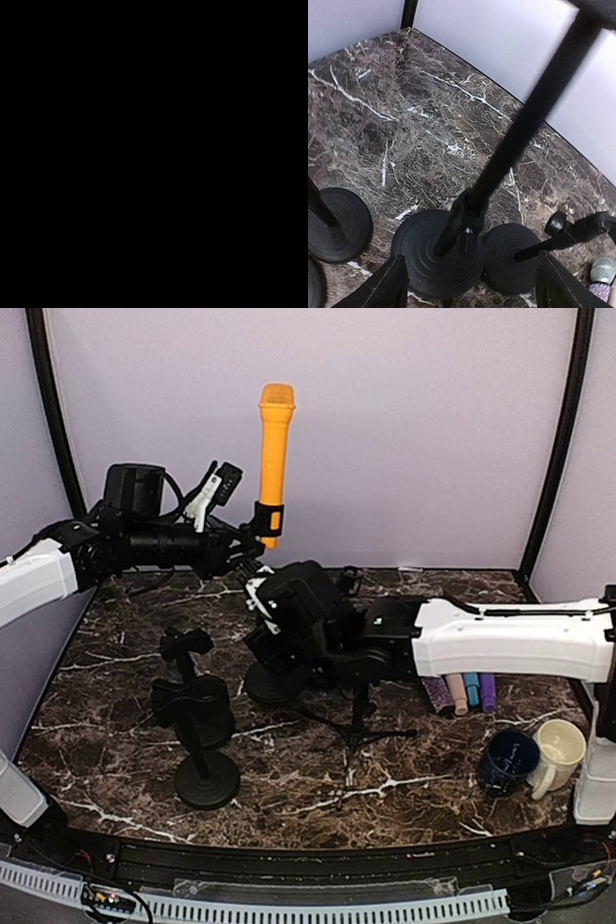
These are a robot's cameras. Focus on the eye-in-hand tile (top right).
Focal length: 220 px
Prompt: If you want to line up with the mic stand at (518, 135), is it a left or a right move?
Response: Right.

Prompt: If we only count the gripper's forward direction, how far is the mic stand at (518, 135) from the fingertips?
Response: Roughly 2 centimetres.

